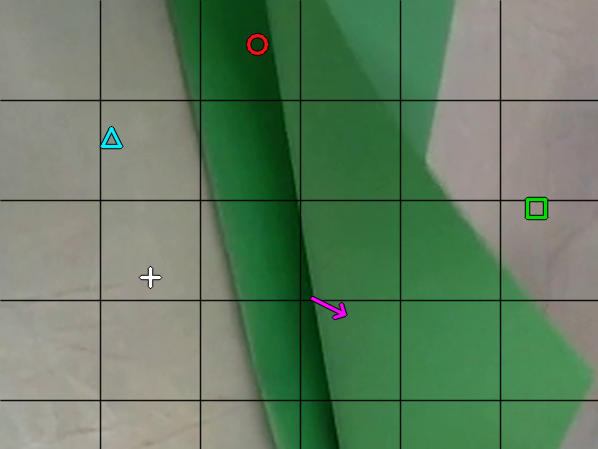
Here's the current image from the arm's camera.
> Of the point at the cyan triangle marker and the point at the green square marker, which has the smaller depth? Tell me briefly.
Going with the point at the cyan triangle marker.
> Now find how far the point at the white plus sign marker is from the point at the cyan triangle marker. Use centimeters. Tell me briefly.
Roughly 2.6 centimetres in a straight line.
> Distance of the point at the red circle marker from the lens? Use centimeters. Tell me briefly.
Close to 14.7 centimetres.
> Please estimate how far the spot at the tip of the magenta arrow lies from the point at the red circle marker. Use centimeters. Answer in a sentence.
My estimate is 4.9 centimetres.
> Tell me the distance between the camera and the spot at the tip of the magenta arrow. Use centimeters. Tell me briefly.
About 15.0 centimetres.
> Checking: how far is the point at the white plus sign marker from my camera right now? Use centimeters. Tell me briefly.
Depth: 14.9 centimetres.
